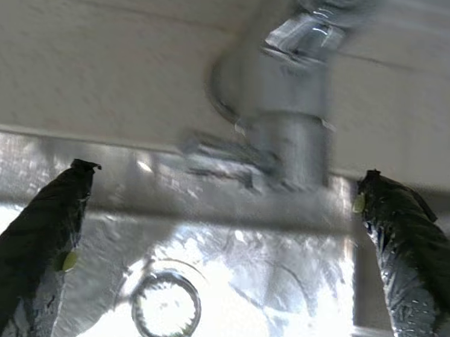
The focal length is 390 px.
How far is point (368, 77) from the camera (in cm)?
28.4
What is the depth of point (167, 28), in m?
0.26
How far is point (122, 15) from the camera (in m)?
0.26
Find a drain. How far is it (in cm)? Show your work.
Location: (165, 295)
Endpoints: (131, 309), (200, 309)
Apparent size = 200 - 131 = 69 px
Physical size ~ 7.8 cm
Distance from the camera = focal length * physical size / apparent size = 390 * 7.8 / 69 = 44.1 cm
